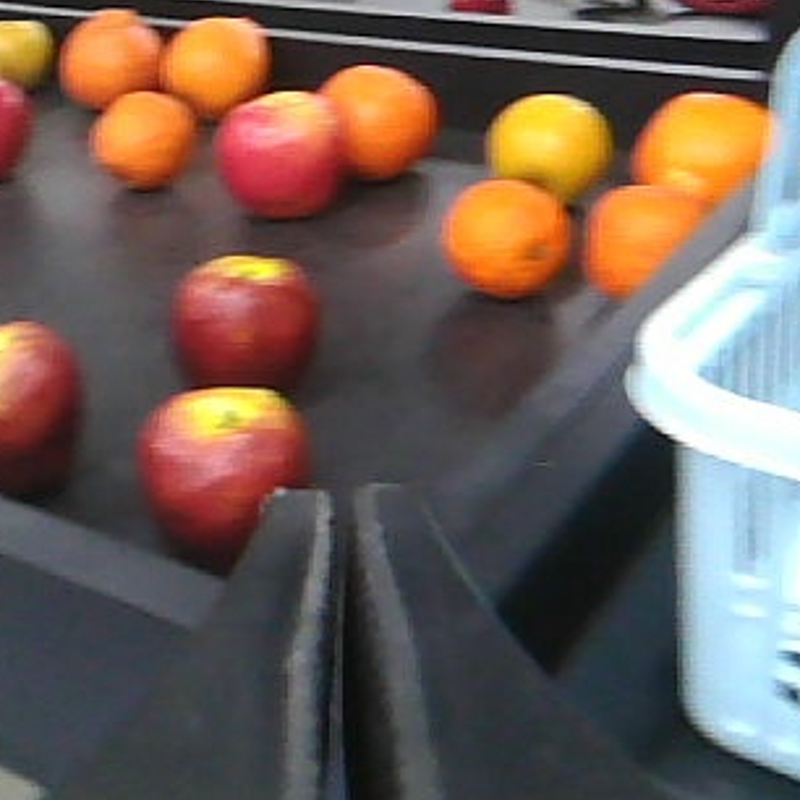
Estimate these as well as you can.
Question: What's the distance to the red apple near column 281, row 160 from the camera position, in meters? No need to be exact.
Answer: Estimated at 0.92 m.

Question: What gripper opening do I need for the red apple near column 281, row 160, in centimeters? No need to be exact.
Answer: That'd be about 9 cm.

